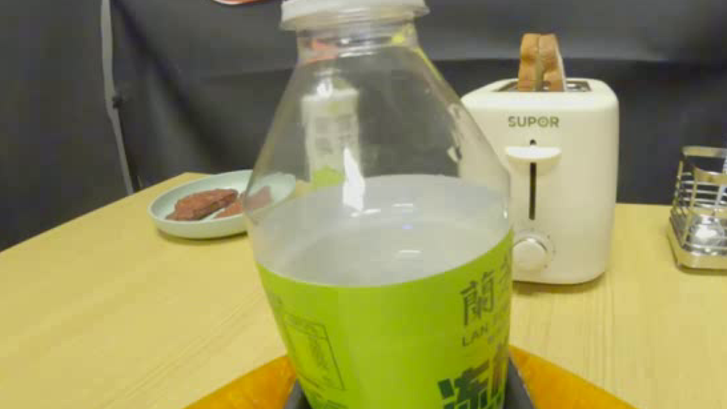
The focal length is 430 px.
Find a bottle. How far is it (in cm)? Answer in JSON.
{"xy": [376, 197], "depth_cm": 8.8}
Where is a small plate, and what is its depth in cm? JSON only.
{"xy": [209, 227], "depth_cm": 44.4}
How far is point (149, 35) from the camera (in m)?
0.746
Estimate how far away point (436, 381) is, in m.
0.094
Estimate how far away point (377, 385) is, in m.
0.093
